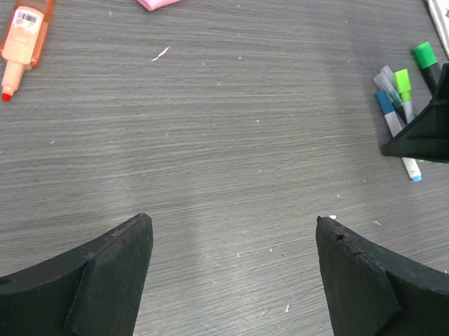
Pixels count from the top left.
(1) Which side edge of the image is the cap at (x=423, y=51) not close to, left or right?
Solution: left
(2) Sweeping upward from the bottom border of the picture, would the cap at (x=423, y=51) be reached after the blue-ended pen at (x=392, y=121)?
Solution: yes
